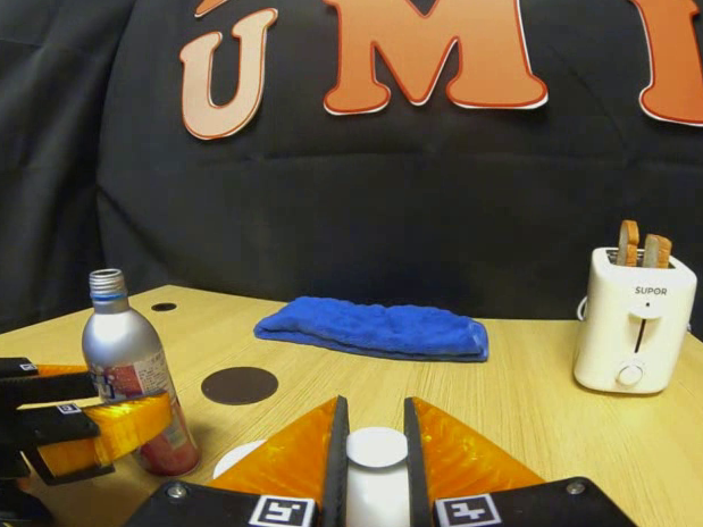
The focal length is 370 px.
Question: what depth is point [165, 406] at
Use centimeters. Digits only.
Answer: 22.7

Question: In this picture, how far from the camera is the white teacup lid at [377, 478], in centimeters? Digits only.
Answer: 10.5

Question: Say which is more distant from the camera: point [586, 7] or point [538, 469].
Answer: point [586, 7]

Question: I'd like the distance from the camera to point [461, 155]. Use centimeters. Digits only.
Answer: 53.4

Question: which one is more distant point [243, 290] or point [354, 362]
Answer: point [243, 290]

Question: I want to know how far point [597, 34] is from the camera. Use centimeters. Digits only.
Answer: 34.7

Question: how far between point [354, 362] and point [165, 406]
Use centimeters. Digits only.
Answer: 31.8

